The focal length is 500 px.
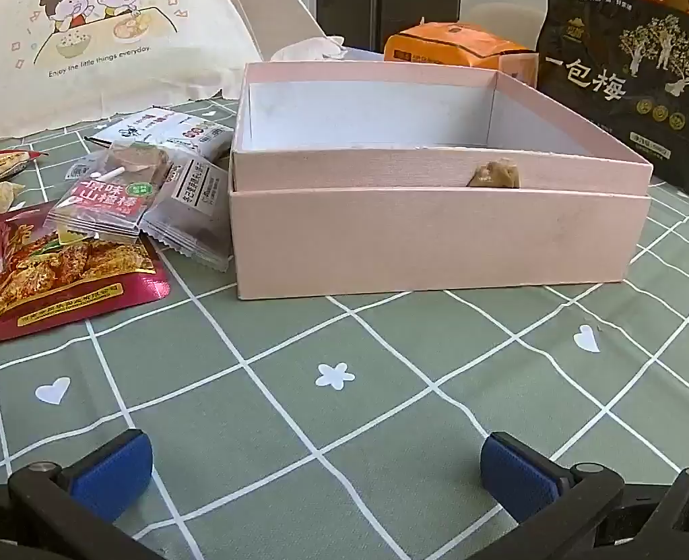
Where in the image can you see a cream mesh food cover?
(120,32)

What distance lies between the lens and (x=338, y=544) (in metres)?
0.12

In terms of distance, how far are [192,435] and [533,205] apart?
0.17m

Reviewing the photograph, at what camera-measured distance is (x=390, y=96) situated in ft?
1.19

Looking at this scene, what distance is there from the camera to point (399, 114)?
1.197ft

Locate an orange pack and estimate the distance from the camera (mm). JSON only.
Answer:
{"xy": [463, 44], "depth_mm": 473}

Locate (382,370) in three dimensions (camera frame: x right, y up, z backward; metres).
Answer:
(0.014, -0.033, -0.182)

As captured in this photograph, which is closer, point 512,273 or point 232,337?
point 232,337

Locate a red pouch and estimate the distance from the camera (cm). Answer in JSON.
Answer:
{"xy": [65, 274], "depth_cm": 21.4}

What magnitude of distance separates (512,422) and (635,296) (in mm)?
122

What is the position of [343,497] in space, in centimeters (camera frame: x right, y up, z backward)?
(0.0, -6.3, -13.7)

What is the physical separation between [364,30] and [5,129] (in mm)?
1667

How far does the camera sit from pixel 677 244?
0.928 ft

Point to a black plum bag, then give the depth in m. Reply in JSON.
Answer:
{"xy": [638, 86], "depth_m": 0.399}

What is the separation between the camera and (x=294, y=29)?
0.80m

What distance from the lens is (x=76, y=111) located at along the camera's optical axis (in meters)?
0.47

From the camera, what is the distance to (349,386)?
17.5cm

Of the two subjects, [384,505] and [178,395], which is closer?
[384,505]

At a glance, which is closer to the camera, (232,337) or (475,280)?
(232,337)

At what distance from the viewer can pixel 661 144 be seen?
384mm

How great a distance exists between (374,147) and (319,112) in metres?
0.19
